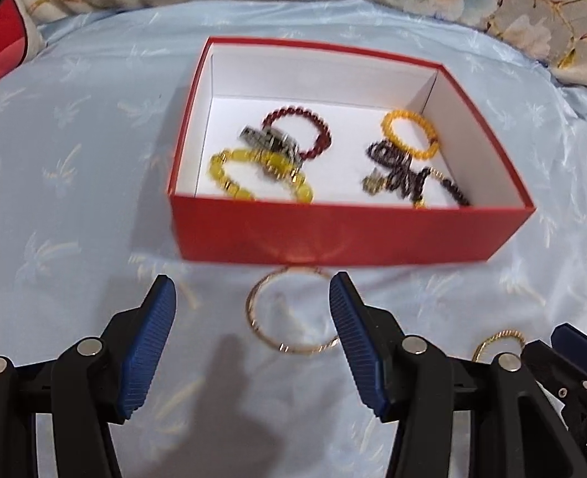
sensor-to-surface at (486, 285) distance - 22.7 centimetres
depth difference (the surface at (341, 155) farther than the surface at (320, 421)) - 11.4 centimetres
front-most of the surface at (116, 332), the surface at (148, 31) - the surface at (116, 332)
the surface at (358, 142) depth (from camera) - 29.0 centimetres
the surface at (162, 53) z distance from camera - 31.6 centimetres
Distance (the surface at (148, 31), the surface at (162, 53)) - 5.4 centimetres
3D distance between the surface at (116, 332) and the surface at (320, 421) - 12.6 centimetres
